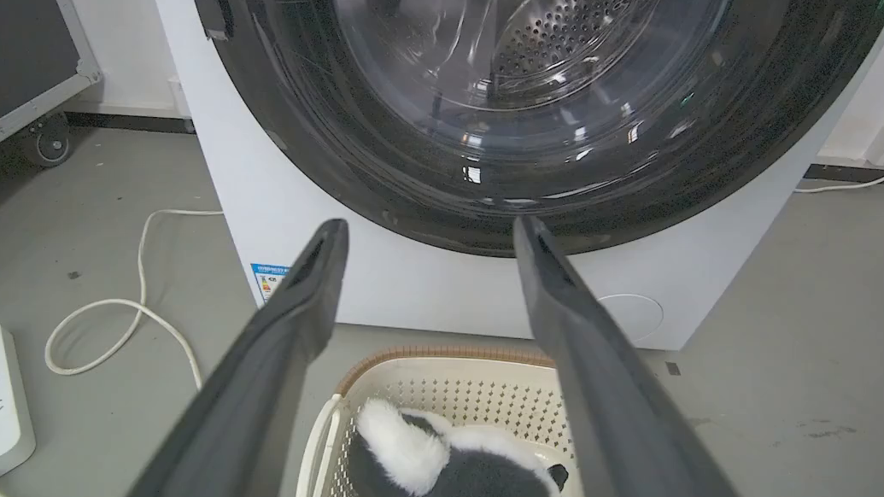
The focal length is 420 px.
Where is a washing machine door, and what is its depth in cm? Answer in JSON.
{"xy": [378, 164], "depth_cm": 38.2}
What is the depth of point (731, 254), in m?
0.46
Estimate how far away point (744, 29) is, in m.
0.30
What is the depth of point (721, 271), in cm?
47.4
